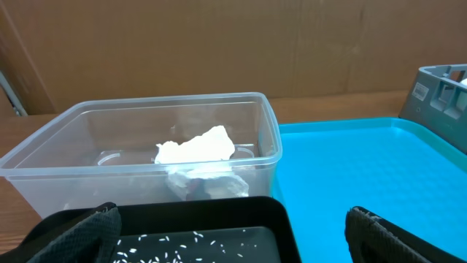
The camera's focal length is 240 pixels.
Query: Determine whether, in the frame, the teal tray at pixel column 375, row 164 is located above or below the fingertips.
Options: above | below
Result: above
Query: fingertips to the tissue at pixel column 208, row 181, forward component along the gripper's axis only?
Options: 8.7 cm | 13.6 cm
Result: 13.6 cm
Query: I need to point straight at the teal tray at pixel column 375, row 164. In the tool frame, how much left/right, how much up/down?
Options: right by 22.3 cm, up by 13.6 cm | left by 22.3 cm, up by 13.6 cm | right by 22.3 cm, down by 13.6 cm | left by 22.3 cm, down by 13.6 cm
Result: right by 22.3 cm, down by 13.6 cm
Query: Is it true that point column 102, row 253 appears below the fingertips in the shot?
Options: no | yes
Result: yes
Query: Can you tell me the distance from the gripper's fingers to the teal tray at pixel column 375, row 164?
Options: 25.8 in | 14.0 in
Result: 14.0 in
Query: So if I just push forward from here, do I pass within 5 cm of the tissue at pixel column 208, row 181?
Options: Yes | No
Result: No
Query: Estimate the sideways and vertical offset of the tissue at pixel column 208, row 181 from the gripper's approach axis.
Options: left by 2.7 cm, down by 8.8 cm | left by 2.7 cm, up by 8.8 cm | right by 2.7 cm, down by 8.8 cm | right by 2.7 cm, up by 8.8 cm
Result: left by 2.7 cm, down by 8.8 cm
